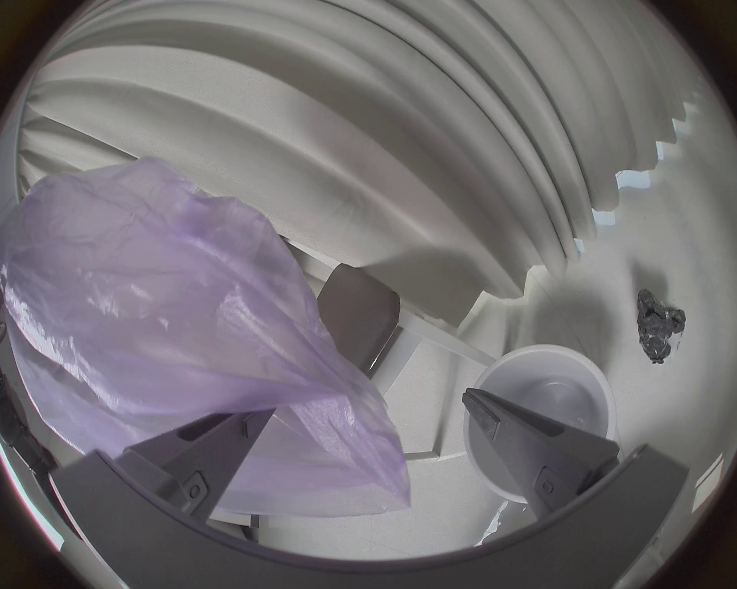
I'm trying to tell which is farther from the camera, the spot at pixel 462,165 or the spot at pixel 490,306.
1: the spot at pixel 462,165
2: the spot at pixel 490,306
2
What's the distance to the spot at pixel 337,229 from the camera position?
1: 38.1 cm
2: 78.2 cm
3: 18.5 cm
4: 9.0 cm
1
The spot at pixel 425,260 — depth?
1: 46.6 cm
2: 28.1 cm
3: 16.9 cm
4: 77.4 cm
1
